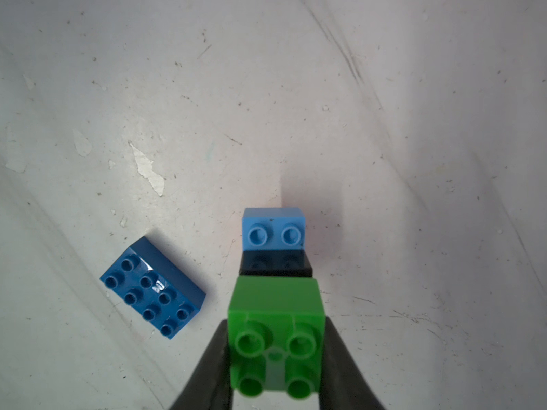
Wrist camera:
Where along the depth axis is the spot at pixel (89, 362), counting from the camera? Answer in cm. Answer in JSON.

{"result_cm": 19.0}

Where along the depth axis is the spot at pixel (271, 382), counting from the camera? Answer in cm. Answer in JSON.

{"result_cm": 7.5}

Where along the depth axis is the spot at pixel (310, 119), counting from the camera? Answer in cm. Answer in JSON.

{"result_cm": 15.9}

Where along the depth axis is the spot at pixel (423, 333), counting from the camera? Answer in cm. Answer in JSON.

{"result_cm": 19.8}

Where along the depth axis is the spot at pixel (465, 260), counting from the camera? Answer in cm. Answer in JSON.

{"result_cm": 18.6}

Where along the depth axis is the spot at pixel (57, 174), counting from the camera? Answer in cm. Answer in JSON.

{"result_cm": 16.0}

